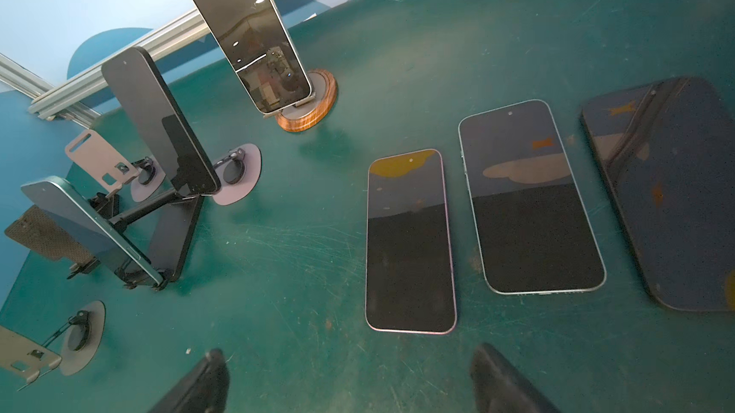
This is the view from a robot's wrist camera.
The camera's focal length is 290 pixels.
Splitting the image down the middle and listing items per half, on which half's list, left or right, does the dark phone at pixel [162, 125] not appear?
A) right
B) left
A

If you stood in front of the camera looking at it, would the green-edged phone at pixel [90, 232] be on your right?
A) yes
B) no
A

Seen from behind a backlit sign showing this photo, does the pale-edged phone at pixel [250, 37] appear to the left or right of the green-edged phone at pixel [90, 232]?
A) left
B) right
A

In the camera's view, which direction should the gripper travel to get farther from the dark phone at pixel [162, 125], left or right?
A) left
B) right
B

